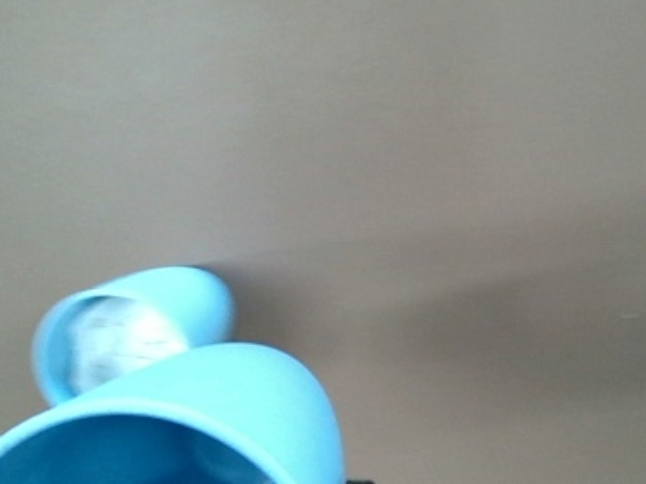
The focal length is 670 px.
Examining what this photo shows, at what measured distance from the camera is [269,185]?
1.328 feet

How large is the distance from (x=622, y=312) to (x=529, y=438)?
99 millimetres

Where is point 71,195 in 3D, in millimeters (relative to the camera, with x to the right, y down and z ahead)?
(-153, -28, 425)

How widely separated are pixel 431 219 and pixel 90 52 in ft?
0.73

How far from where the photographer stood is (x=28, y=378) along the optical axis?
17.88 inches

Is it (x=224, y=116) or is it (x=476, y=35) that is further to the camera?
(x=224, y=116)

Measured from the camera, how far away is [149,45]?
401 mm

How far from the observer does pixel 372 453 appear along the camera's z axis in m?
0.43

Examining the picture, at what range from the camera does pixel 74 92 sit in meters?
0.41

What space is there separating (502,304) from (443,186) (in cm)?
8.0

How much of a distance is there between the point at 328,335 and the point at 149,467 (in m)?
0.21

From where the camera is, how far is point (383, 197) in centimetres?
39.5

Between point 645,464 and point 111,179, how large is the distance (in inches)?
14.88

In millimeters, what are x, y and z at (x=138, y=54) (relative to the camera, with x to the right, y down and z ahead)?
(-105, -108, 403)

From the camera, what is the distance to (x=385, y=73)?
0.38 m

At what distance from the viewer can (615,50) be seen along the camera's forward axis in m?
0.36

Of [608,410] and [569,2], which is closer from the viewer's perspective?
[569,2]

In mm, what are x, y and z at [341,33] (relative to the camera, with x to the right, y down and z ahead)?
(11, -117, 382)

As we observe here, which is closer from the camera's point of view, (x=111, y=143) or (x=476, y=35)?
(x=476, y=35)

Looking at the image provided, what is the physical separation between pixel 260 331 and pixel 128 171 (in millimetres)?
126

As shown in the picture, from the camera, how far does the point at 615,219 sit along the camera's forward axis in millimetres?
376
